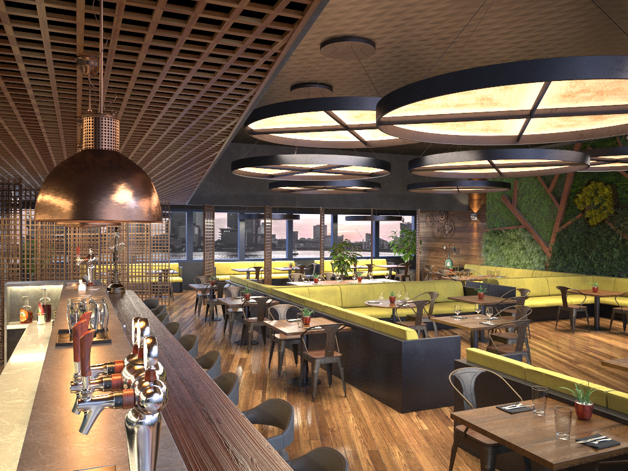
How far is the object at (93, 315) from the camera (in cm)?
308.1
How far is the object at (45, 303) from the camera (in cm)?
624.1
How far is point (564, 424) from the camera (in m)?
3.25
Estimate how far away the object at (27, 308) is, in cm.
619.8
